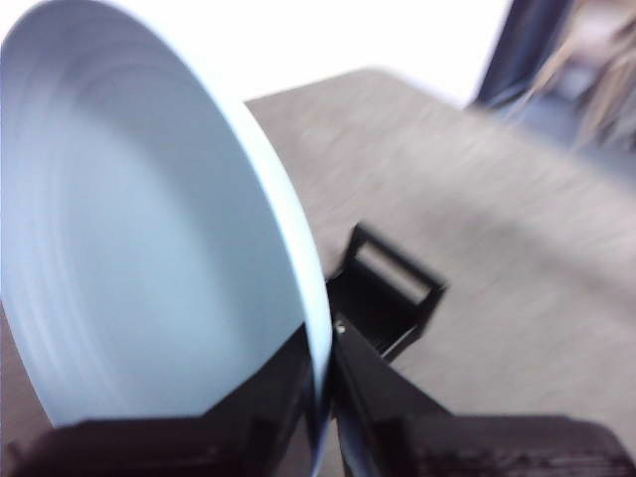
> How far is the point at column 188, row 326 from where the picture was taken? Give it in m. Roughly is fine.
around 0.18 metres
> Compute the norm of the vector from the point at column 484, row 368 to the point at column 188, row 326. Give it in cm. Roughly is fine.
around 38 centimetres
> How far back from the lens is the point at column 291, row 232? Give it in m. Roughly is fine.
around 0.10 metres
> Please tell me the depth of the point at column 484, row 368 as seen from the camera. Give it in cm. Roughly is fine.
around 47 centimetres
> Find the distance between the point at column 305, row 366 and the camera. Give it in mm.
around 99 millimetres
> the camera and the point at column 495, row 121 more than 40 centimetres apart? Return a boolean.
true
